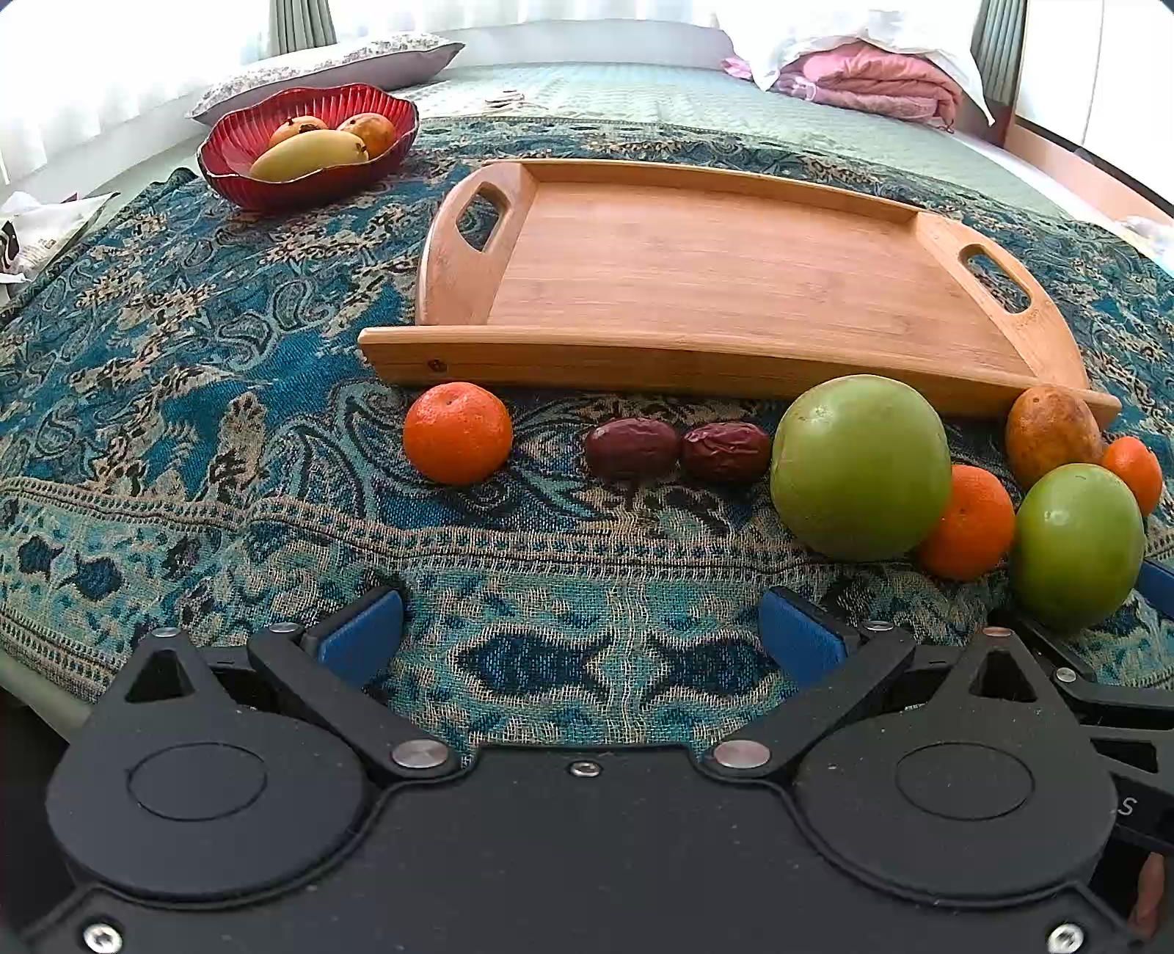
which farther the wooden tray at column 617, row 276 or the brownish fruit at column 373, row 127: The brownish fruit
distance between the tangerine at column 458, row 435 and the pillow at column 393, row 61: 1312 millimeters
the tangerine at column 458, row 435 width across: 35 millimeters
